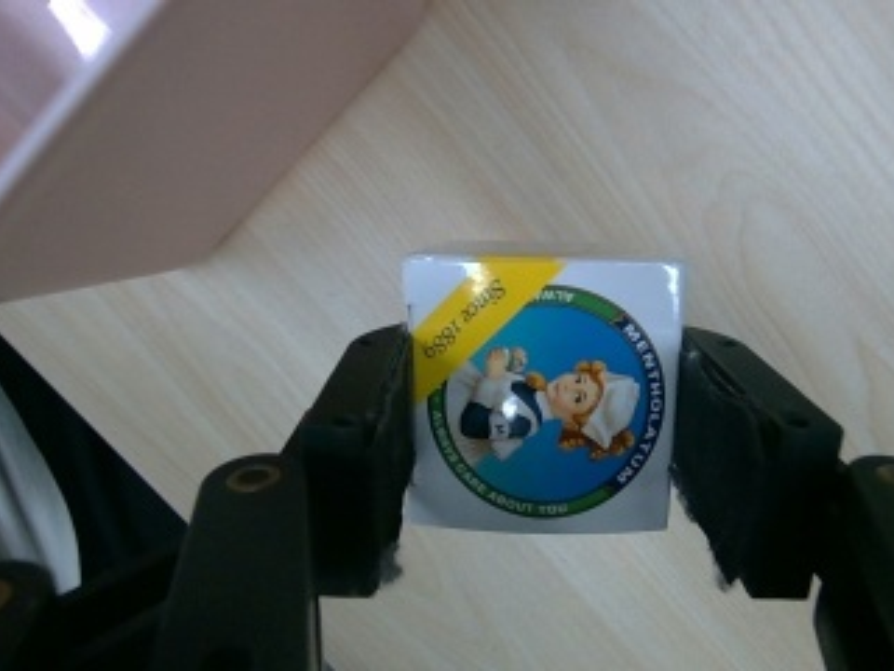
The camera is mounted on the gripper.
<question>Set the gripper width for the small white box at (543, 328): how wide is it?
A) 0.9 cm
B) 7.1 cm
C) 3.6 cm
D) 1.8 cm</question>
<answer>C) 3.6 cm</answer>
